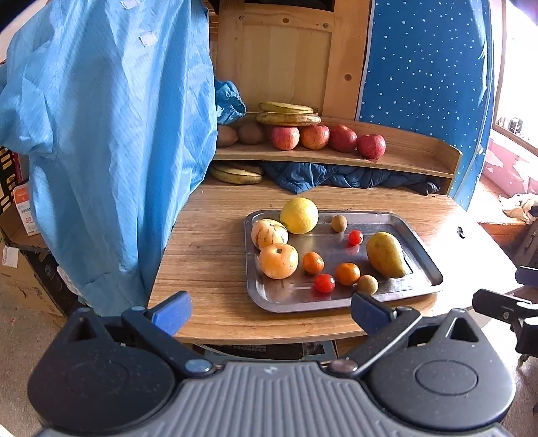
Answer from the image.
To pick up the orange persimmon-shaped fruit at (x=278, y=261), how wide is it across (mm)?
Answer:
Roughly 48 mm.
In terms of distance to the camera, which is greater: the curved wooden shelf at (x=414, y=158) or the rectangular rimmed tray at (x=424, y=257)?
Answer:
Farther: the curved wooden shelf
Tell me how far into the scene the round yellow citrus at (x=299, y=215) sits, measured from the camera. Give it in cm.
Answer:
35.7 cm from the camera.
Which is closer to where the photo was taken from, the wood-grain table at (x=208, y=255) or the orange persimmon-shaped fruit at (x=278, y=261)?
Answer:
The orange persimmon-shaped fruit is in front.
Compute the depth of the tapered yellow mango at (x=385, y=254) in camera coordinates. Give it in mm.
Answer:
That's 306 mm.
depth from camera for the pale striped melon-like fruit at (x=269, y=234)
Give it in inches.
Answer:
Depth: 12.5 in.
